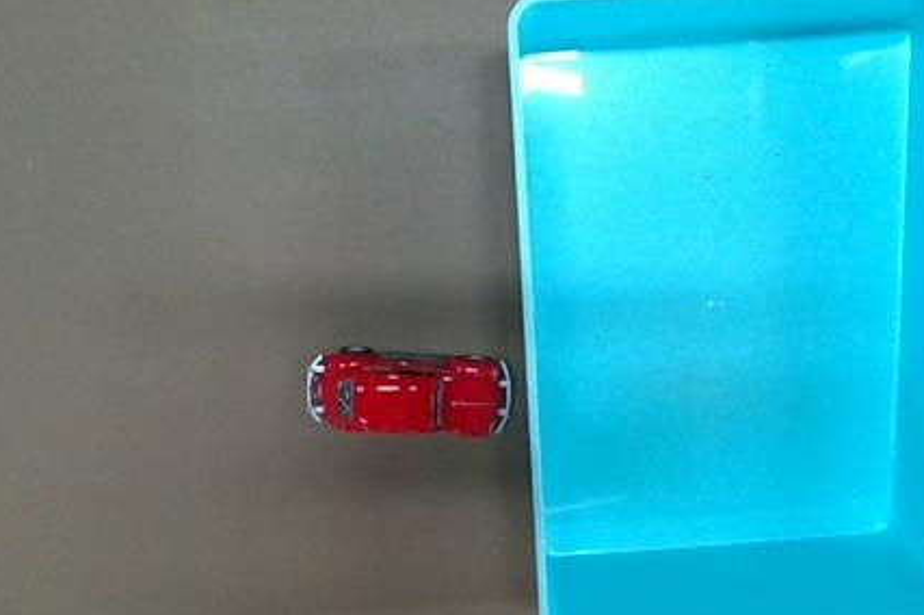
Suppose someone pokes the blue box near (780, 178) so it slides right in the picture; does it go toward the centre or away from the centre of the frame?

Away from the centre

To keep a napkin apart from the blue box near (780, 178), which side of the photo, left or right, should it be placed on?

Left

